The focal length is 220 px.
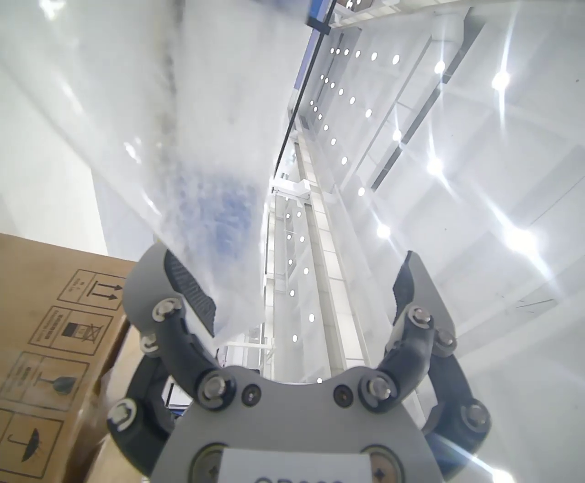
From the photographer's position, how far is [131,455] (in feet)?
0.185

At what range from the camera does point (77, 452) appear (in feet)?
0.400

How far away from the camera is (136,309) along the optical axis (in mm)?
78

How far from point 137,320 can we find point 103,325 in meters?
0.142

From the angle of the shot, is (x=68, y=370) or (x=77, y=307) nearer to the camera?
(x=68, y=370)

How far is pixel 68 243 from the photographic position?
0.303 meters

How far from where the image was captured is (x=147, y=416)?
0.065 meters

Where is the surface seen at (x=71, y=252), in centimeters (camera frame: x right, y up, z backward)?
(-21.7, -1.0, -19.6)

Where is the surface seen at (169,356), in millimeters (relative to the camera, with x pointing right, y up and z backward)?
(-42, -37, -68)

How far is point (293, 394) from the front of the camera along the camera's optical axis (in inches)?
2.38

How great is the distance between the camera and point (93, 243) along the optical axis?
0.365 metres

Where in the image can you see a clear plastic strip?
(205, 160)

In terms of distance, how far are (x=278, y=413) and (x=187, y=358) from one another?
3.3cm

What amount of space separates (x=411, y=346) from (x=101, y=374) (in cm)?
20.9

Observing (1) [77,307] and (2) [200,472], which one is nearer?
(2) [200,472]

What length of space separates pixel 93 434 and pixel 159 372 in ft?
0.488

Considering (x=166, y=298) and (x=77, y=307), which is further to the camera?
(x=77, y=307)

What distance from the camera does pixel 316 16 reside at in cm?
152.2
